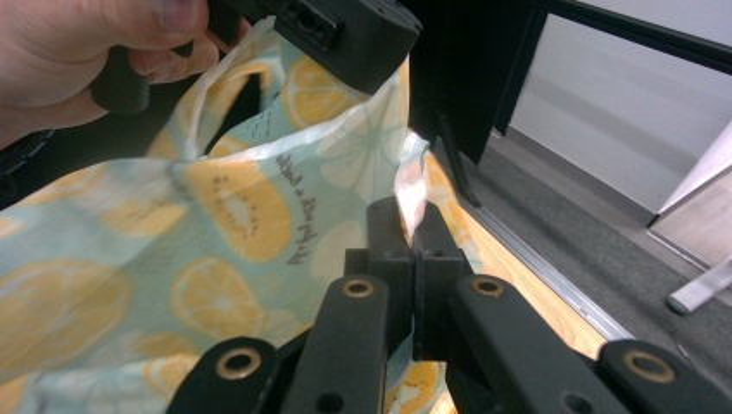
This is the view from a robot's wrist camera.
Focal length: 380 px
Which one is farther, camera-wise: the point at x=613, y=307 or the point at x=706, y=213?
point at x=706, y=213
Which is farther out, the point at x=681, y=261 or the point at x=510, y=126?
point at x=510, y=126
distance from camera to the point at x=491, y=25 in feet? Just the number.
4
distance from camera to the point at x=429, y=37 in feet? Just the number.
4
